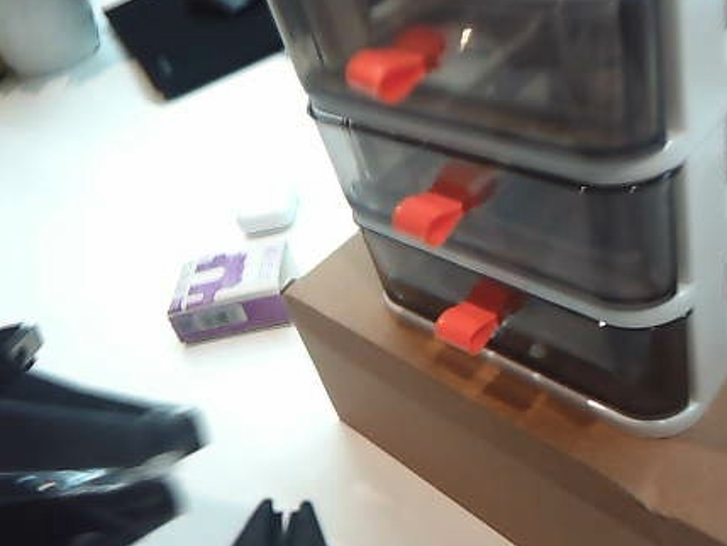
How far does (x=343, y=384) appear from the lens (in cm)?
36.2

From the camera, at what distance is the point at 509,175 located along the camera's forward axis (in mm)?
214

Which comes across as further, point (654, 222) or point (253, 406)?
point (253, 406)

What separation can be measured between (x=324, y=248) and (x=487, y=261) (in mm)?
285

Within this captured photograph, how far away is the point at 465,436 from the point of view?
0.974 feet

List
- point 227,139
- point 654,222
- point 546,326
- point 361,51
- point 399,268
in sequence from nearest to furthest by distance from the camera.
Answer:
point 654,222
point 361,51
point 546,326
point 399,268
point 227,139

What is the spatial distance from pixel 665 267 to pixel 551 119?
5.0 centimetres

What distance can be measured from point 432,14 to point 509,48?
0.079 ft

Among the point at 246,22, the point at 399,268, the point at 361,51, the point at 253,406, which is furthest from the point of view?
the point at 246,22

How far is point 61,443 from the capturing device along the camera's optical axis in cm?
21.8

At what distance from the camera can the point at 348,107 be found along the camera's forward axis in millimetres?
249

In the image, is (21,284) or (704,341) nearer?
(704,341)

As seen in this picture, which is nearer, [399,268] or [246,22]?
[399,268]

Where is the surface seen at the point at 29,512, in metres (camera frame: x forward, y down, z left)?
(0.185, 0.056, 0.079)

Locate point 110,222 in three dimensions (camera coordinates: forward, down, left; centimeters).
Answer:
(63.3, -4.1, 20.8)

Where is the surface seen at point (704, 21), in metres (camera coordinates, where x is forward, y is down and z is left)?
(0.173, -0.057, -0.077)

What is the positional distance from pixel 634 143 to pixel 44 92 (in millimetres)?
882

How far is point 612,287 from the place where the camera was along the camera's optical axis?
0.211m

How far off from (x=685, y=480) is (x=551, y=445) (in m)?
0.041

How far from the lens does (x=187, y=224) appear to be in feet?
1.963

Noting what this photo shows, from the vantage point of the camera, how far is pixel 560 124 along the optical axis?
189mm

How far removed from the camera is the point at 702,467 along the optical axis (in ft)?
0.765

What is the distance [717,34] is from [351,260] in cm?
20.4
